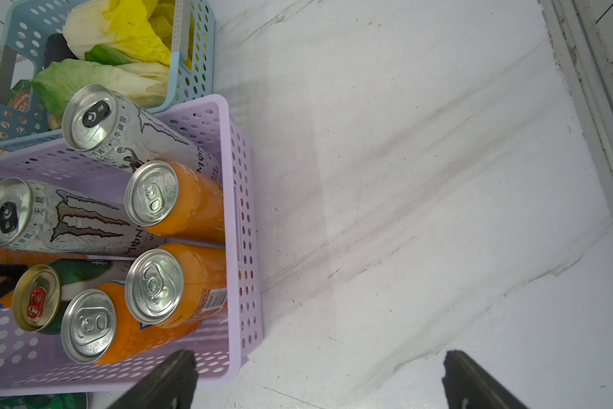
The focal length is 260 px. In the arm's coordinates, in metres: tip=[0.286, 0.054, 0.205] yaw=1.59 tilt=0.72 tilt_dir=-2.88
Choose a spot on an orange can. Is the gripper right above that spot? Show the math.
Orange can: pixel (174, 203)
Where the gripper would land: (358, 311)
Gap right in the image ~ -0.139 m
Gap up in the image ~ 0.086 m
Image right, in the arm's axes = (cos(yaw), sin(yaw)) = (cos(1.59), sin(1.59)) = (-0.019, 1.000)
Image up, in the arm's axes = (-sin(yaw), cos(yaw)) = (-1.000, -0.019)
Move = gap right * image right + gap up * image up = -0.139 * (-0.019, 1.000) + 0.086 * (-1.000, -0.019) = (-0.083, -0.141) m
Target = tip + move = (0.286, 0.054) + (-0.083, -0.141) = (0.203, -0.087) m
Distance to move = sqrt((-0.083)**2 + (-0.141)**2) = 0.164 m
Lined up (within 0.02 m)? 0.164 >= 0.02, so no
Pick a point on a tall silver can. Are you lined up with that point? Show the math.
Tall silver can: pixel (110, 129)
Where the gripper would land: (358, 311)
Gap right in the image ~ -0.178 m
Gap up in the image ~ 0.134 m
Image right, in the arm's axes = (cos(yaw), sin(yaw)) = (cos(1.59), sin(1.59)) = (-0.019, 1.000)
Image up, in the arm's axes = (-sin(yaw), cos(yaw)) = (-1.000, -0.019)
Move = gap right * image right + gap up * image up = -0.178 * (-0.019, 1.000) + 0.134 * (-1.000, -0.019) = (-0.131, -0.181) m
Target = tip + move = (0.286, 0.054) + (-0.131, -0.181) = (0.155, -0.127) m
Distance to move = sqrt((-0.131)**2 + (-0.181)**2) = 0.223 m
Lined up (within 0.02 m)? 0.223 >= 0.02, so no
